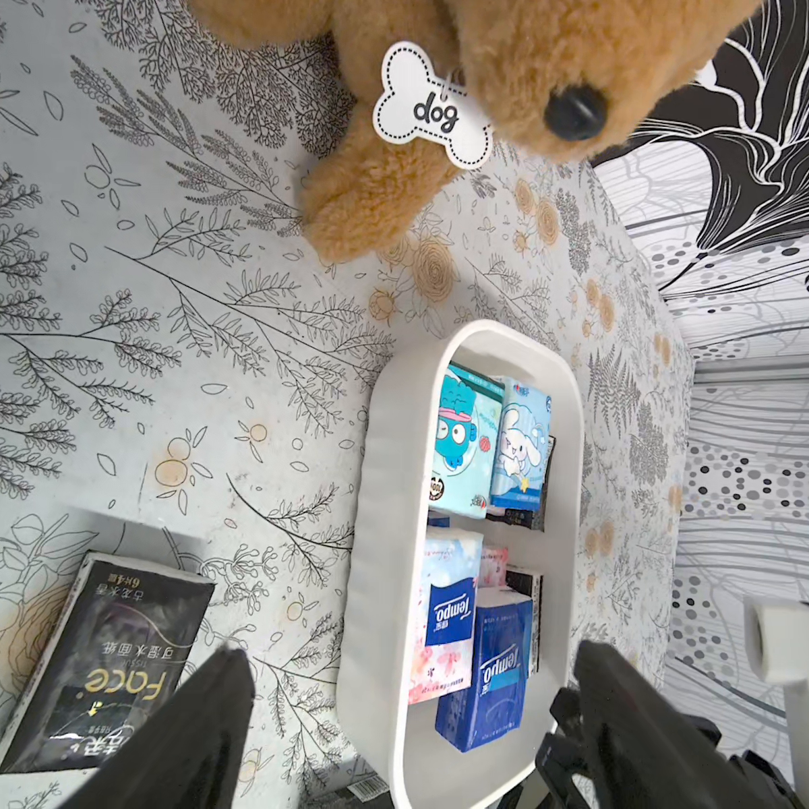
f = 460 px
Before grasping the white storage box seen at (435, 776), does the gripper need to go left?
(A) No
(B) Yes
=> A
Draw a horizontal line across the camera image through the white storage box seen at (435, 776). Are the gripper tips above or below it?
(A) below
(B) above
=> B
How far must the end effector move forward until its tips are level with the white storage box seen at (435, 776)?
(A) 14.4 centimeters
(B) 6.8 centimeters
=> B
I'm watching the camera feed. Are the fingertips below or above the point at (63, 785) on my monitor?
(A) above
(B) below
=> A
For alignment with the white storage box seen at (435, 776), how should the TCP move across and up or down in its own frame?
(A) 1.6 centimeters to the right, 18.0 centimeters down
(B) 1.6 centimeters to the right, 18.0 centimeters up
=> A
